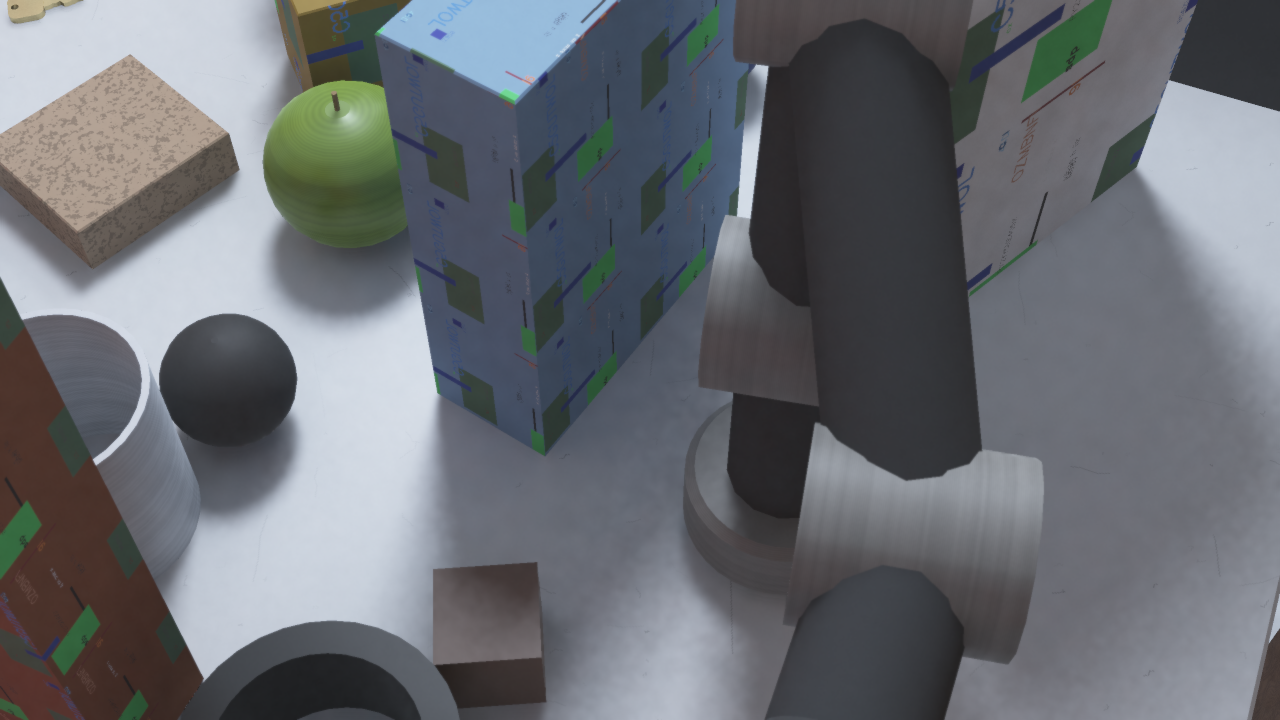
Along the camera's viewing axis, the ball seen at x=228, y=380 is 25.9 in out.
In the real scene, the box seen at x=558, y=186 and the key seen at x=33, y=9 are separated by 16.5 in, point to point.
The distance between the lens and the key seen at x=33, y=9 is 33.7 in.
